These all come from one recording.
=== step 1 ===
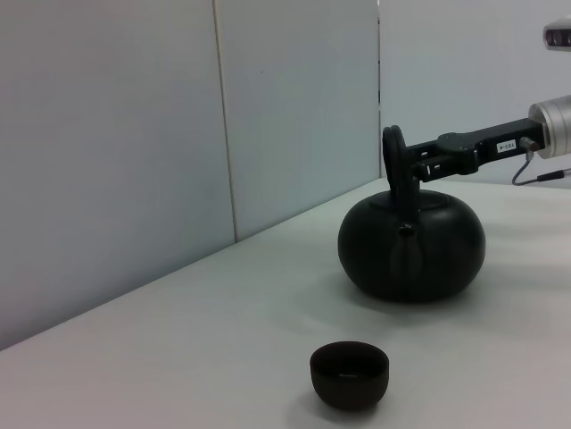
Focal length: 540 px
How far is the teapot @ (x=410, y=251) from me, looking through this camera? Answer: about 420 mm
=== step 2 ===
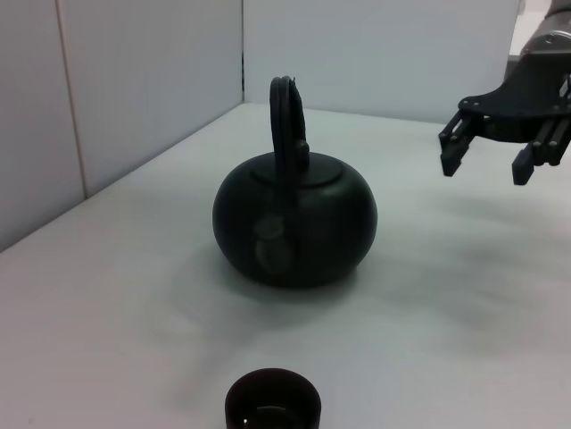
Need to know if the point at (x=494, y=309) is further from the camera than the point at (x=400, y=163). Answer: no
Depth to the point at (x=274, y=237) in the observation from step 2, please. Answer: about 392 mm
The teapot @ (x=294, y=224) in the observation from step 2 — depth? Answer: about 389 mm
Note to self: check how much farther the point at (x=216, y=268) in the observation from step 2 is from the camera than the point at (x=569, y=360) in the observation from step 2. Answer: about 93 mm
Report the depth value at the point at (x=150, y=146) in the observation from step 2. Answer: about 668 mm
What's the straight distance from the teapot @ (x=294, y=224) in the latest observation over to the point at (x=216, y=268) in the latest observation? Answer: about 101 mm
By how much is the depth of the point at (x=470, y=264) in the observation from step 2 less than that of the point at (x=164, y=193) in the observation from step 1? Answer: 132 mm
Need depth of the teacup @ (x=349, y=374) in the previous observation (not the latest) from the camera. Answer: about 376 mm
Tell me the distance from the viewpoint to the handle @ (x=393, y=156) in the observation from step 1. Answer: about 461 mm
